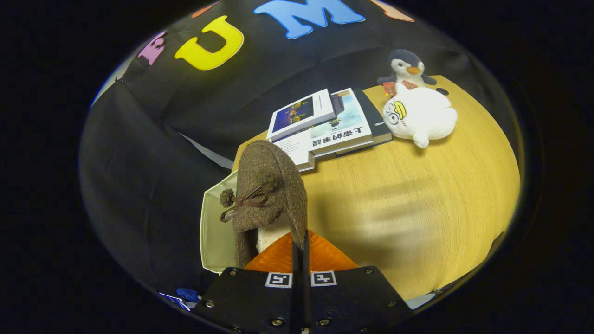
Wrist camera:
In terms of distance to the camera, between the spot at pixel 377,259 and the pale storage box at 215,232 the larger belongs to the pale storage box at 215,232.
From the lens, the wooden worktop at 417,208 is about 23.8 cm away.
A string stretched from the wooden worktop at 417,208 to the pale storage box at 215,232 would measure 51.4 cm.
